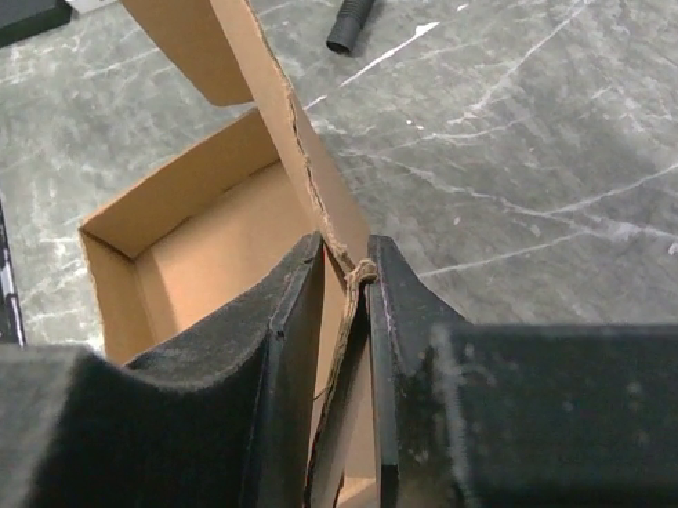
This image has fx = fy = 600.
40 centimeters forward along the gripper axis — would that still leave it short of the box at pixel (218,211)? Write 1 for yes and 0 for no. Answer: 0
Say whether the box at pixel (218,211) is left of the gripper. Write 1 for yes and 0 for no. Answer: 1
